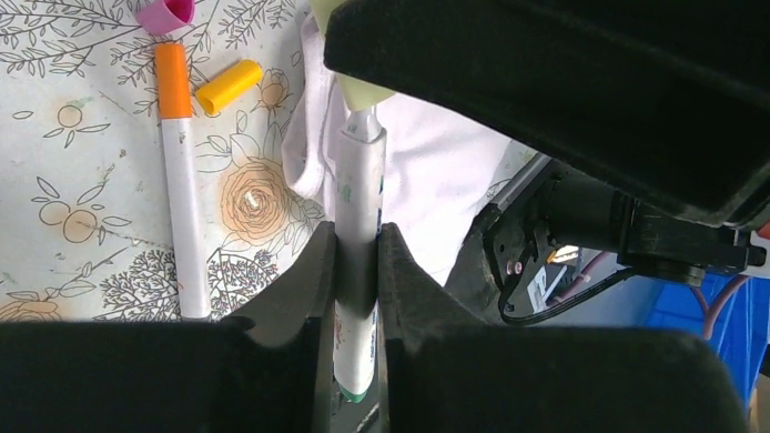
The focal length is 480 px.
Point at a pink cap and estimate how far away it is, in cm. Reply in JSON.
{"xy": [165, 13], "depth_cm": 17.4}
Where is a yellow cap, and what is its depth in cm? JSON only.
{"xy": [228, 86], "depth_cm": 21.1}
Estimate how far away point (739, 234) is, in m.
0.308
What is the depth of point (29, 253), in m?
0.172
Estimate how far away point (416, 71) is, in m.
0.094
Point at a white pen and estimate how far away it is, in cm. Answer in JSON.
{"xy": [175, 110], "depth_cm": 19.6}
